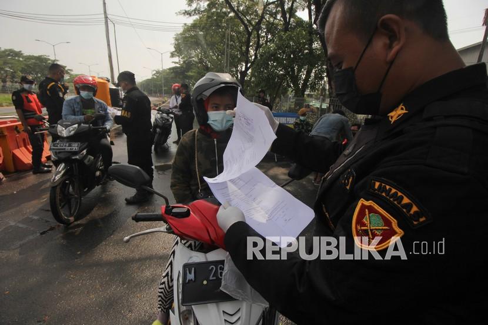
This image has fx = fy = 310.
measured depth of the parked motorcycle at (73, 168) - 293 centimetres
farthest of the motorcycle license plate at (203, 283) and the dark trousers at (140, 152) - The dark trousers
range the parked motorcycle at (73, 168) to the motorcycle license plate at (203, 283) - 239 centimetres
